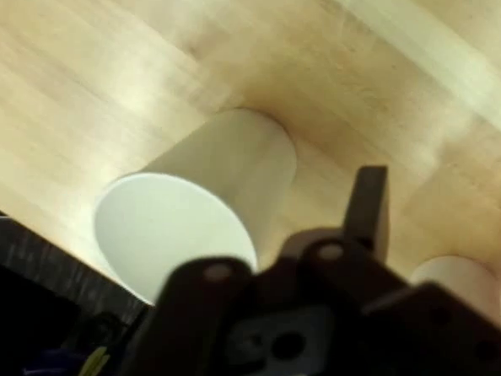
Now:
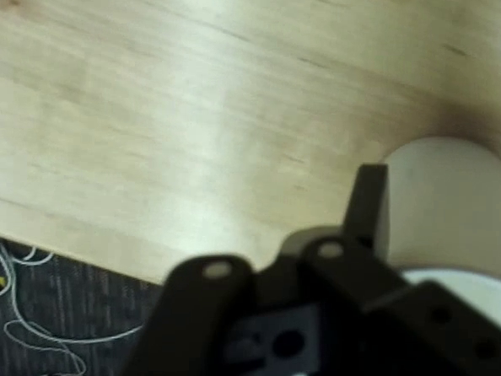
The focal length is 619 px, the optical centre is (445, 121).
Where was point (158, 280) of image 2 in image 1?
[24, 222]
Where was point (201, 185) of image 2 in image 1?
[65, 176]
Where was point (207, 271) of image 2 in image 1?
on the gripper
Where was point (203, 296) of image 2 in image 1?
on the gripper
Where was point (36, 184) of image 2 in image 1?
out of view
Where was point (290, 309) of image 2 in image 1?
on the gripper
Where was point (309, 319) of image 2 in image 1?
on the gripper
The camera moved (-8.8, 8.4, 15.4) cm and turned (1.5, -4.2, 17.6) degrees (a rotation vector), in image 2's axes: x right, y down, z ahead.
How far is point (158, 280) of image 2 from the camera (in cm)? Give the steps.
In image 1: (24, 222)
Lens distortion: small
With the camera's turn undone = (24, 222) rotated by (-1.5, 4.2, -17.6) degrees = (134, 345)
Disparity in y = 345 - 280 = 65 px
Pixels from centre = 345 - 121 = 224 px
Depth = (focal length * move down - pixels from centre * move ahead) / disparity = (619 * 8.4 - 224 * 15.4) / 65 = (5199.6 - 3449.6) / 65 = 1750 / 65 = 26.9 cm
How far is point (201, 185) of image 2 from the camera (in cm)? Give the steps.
In image 1: (65, 176)
Lens distortion: small
With the camera's turn undone = (65, 176) rotated by (-1.5, 4.2, -17.6) degrees = (158, 292)
Disparity in y = 292 - 185 = 107 px
Pixels from centre = 292 - 121 = 171 px
Depth = (focal length * move down - pixels from centre * move ahead) / disparity = (619 * 8.4 - 171 * 15.4) / 107 = (5199.6 - 2633.4) / 107 = 2566.2 / 107 = 24.0 cm
